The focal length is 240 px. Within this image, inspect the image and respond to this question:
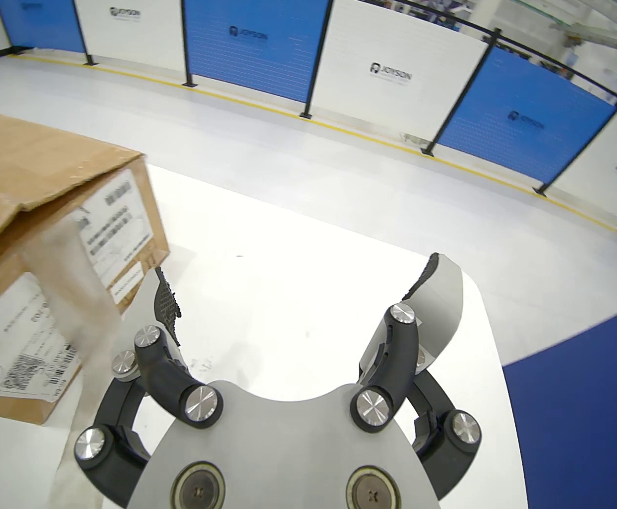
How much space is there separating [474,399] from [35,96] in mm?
3389

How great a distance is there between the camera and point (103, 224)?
0.673 feet

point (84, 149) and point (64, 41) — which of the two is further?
point (64, 41)

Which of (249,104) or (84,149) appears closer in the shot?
(84,149)

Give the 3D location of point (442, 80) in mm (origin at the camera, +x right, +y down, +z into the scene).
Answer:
(1305, -1699, 2230)

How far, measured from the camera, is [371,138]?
2566mm

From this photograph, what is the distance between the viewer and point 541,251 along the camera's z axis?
195.3 cm

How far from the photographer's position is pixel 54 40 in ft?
7.314

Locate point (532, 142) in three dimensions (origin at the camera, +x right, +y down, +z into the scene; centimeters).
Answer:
(243.5, -121.3, 249.4)

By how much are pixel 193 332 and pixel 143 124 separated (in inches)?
87.20

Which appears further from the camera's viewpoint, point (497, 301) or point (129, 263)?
point (497, 301)

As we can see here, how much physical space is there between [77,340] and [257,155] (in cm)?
182.4

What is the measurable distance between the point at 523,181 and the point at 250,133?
3.221m

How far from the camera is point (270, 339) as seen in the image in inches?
11.91

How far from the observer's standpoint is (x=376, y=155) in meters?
2.305

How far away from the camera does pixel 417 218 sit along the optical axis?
1.784 m

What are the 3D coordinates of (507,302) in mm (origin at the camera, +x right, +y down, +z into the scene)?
(1211, 299, 1467)

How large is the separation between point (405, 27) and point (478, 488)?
2956 millimetres

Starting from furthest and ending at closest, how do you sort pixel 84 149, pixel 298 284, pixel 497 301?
pixel 497 301, pixel 298 284, pixel 84 149

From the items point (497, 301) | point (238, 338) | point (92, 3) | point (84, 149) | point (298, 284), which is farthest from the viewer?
point (92, 3)

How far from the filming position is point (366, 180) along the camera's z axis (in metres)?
1.955

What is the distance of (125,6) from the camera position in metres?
2.007

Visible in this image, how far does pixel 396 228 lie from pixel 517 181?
2350 mm
